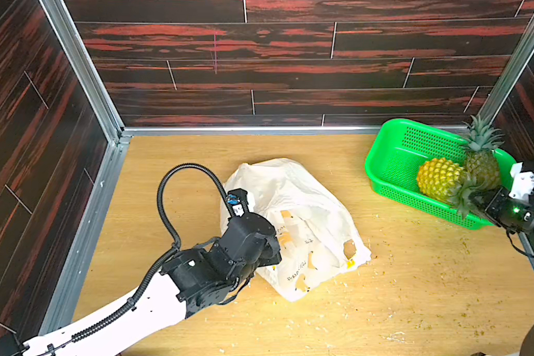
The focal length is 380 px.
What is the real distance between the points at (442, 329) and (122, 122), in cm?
110.3
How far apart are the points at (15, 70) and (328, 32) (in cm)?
72.1
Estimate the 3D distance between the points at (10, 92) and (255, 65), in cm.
57.7
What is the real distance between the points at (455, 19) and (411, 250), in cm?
59.4
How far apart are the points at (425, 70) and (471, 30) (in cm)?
15.5
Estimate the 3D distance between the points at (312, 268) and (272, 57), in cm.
56.6
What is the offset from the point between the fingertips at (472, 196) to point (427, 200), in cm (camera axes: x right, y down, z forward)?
-7.2, 1.6, 8.0
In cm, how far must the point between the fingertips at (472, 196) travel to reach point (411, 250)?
20.3
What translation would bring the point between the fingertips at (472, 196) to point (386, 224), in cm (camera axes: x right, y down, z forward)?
-15.6, 8.6, 14.7
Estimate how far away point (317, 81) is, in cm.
111.6
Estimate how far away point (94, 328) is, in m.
0.449
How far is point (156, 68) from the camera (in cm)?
106.6
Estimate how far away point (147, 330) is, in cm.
48.6
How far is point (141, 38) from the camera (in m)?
0.998
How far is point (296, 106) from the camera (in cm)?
119.0
